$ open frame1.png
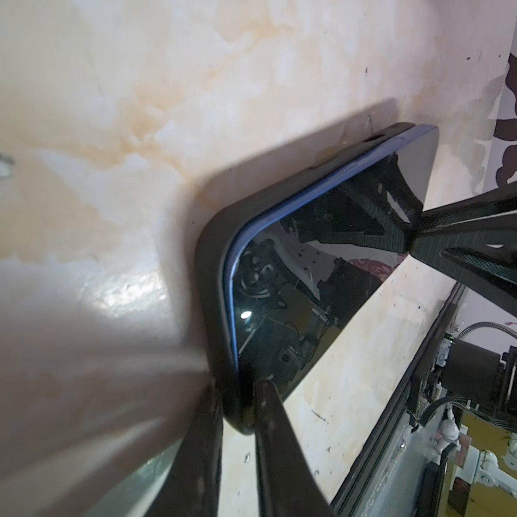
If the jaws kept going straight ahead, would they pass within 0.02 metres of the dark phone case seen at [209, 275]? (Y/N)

N.

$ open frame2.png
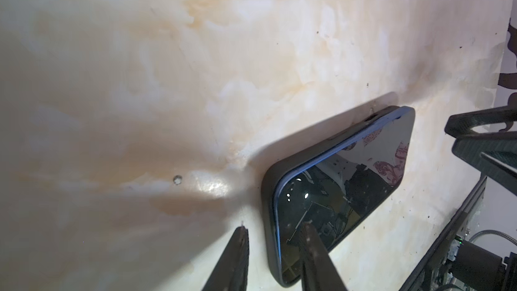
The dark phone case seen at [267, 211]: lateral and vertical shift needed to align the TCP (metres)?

0.002 metres left, 0.000 metres up.

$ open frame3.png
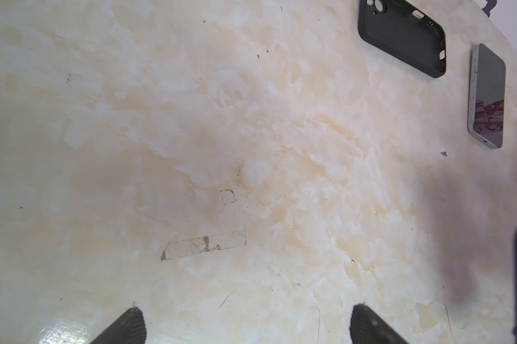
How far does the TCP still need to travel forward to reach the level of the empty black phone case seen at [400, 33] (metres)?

About 0.297 metres.

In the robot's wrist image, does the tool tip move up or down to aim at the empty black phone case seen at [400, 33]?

Up.

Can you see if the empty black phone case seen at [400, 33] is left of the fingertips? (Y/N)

N.

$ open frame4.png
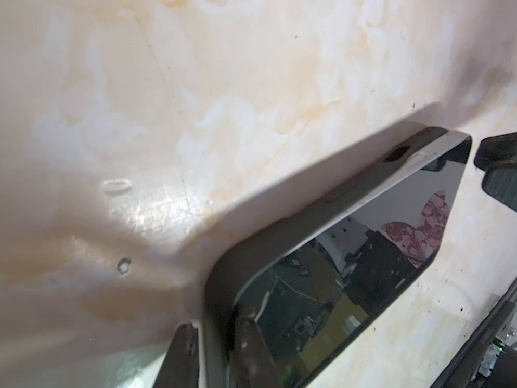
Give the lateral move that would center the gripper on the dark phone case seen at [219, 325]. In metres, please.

0.002 metres right.

